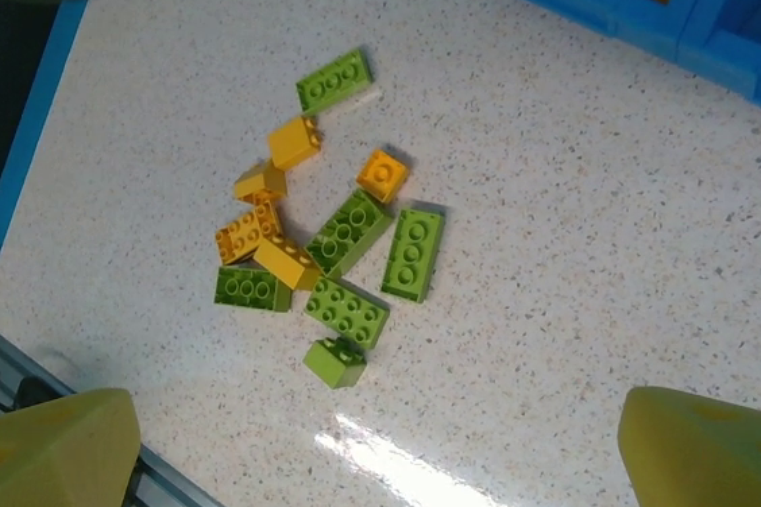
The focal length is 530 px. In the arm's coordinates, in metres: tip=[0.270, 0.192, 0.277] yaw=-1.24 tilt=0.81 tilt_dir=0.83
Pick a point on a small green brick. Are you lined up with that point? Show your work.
Small green brick: at (344, 309)
Spot straight below the gripper: (571, 360)
Gap right in the image ≈ -0.156 m
Gap up in the image ≈ 0.037 m
Image right, in the arm's axes = (cos(yaw), sin(yaw)) = (cos(-1.24), sin(-1.24)) = (0.325, -0.946)
Image up, in the arm's axes = (-sin(yaw), cos(yaw)) = (0.946, 0.325)
Move = gap right · image right + gap up · image up = -0.156 · (0.325, -0.946) + 0.037 · (0.946, 0.325) = (-0.016, 0.160) m
New position = tip + move = (0.270, 0.192) + (-0.016, 0.160) = (0.254, 0.352) m
Length of the move = √((-0.016)² + 0.160²) = 0.161 m
Lined up (within 0.02 m)? 0.161 ≥ 0.02, so no
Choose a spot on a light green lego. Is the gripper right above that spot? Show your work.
Light green lego: at (329, 359)
Spot straight below the gripper: (571, 360)
Gap right in the image ≈ -0.155 m
Gap up in the image ≈ 0.000 m
Image right, in the arm's axes = (cos(yaw), sin(yaw)) = (cos(-1.24), sin(-1.24)) = (0.325, -0.946)
Image up, in the arm's axes = (-sin(yaw), cos(yaw)) = (0.946, 0.325)
Move = gap right · image right + gap up · image up = -0.155 · (0.325, -0.946) + 0.000 · (0.946, 0.325) = (-0.050, 0.147) m
New position = tip + move = (0.270, 0.192) + (-0.050, 0.147) = (0.220, 0.339) m
Length of the move = √((-0.050)² + 0.147²) = 0.155 m
Lined up (within 0.02 m)? 0.155 ≥ 0.02, so no
